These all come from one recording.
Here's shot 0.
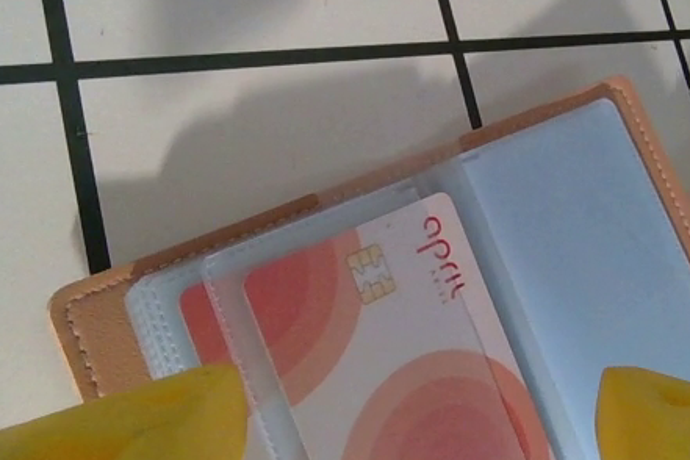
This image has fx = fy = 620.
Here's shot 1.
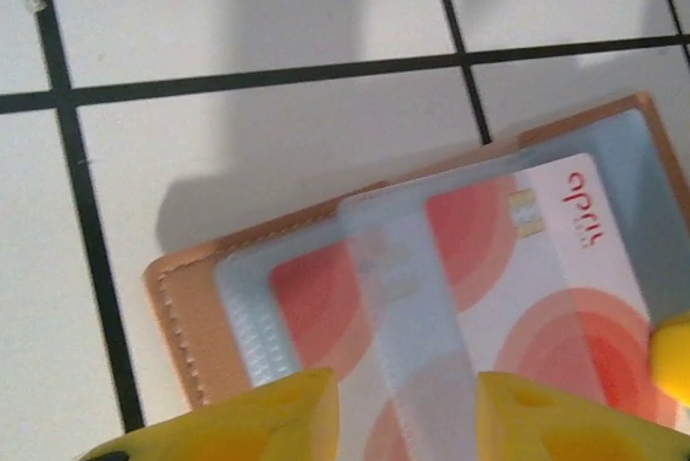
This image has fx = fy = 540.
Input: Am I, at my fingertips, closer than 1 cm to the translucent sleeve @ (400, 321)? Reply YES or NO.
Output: NO
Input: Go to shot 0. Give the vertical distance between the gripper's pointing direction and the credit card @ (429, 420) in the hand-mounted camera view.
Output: Down 3.6 cm
